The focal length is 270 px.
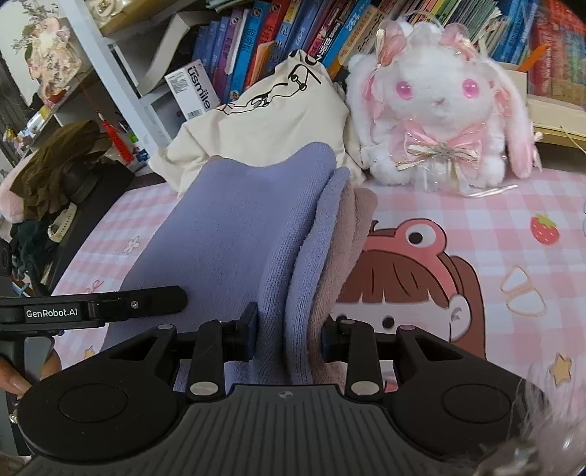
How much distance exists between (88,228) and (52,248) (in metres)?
0.121

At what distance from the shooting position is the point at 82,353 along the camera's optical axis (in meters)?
0.269

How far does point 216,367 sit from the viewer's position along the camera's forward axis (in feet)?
0.214

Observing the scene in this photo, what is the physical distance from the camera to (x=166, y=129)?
0.463 meters

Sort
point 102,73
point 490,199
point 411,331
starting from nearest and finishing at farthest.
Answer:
point 411,331, point 490,199, point 102,73

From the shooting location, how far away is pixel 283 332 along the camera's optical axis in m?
0.115

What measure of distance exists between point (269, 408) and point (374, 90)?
0.261 m

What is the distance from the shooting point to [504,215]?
0.203 metres

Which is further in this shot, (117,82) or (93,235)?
(93,235)

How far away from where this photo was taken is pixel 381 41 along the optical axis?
187 mm

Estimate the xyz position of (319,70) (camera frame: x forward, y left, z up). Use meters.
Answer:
(0.310, -0.049, 0.231)

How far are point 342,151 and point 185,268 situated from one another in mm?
213

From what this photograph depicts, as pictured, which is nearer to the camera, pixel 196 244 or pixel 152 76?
pixel 196 244

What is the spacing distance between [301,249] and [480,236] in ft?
0.608

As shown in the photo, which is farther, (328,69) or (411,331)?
(328,69)

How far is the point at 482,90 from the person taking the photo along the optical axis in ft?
0.519

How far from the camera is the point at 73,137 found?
45.7 cm

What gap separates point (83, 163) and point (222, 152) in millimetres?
410

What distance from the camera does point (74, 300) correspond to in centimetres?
11.0

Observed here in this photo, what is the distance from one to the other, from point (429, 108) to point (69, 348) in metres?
0.516

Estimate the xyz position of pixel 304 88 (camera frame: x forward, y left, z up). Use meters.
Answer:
(0.310, -0.027, 0.200)

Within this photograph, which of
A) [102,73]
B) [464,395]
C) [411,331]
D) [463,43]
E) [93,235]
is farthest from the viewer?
[93,235]

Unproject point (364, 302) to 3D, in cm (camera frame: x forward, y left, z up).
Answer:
(20.7, -6.4, -4.6)
